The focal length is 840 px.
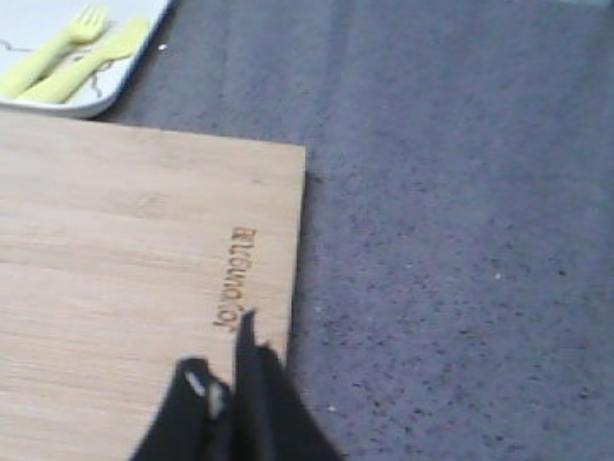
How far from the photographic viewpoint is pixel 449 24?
66.9cm

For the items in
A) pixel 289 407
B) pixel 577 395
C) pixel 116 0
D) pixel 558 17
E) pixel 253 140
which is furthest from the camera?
pixel 558 17

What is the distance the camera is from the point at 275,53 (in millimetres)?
584

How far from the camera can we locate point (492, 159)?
487mm

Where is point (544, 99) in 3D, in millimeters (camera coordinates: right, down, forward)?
(154, -86, 568)

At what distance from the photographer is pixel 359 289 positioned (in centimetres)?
37.1

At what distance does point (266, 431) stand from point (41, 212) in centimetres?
29.3

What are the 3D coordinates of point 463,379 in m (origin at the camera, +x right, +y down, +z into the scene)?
(0.058, 0.056, 0.332)

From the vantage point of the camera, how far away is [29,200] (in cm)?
36.7

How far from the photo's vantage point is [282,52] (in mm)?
585

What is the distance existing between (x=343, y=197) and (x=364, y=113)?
10.3 cm

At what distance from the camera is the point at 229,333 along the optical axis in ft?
1.02

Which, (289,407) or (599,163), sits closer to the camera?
(289,407)

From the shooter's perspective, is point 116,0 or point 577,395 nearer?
point 577,395

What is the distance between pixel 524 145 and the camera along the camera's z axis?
0.51 m

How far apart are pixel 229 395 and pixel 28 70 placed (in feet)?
1.43

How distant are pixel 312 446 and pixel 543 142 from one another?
1.485 ft

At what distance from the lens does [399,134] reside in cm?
50.0

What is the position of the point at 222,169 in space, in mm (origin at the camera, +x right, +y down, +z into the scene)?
(-41, -30, 409)

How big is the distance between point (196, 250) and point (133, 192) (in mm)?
53

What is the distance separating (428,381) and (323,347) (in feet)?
0.14

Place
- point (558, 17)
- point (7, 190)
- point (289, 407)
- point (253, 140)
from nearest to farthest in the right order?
point (289, 407) < point (7, 190) < point (253, 140) < point (558, 17)
